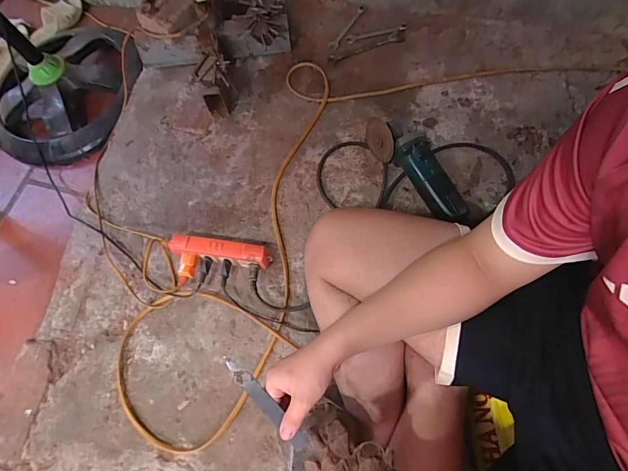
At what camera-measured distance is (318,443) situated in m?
0.504

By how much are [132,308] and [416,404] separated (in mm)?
560

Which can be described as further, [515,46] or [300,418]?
[515,46]

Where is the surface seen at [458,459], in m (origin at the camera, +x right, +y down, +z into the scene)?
(0.198, 0.306, 0.503)

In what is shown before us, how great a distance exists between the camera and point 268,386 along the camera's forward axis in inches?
17.96

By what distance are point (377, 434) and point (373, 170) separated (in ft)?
1.650

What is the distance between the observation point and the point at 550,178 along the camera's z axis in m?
0.327

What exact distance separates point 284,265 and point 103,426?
0.439 m

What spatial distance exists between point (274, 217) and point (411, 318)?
41.2 centimetres

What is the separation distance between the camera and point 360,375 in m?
0.554

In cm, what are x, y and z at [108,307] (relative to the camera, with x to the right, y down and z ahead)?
(-41.7, 14.6, 74.6)

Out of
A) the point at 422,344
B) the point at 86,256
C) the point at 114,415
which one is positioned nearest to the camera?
the point at 422,344

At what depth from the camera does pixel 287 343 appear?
69.6cm

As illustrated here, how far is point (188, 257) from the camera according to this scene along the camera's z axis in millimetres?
709

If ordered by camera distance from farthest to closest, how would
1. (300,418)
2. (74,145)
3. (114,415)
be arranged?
(74,145)
(114,415)
(300,418)

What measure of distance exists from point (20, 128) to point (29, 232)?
0.918 ft

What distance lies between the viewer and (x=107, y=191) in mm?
817

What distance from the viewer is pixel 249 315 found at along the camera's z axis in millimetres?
708

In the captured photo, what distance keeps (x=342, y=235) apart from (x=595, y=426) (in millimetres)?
374

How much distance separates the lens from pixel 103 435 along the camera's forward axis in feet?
2.176

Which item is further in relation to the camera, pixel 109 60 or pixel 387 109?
pixel 109 60

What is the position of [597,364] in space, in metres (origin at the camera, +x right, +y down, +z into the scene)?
(0.281, 0.128, 0.364)

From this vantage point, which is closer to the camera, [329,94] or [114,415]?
[114,415]
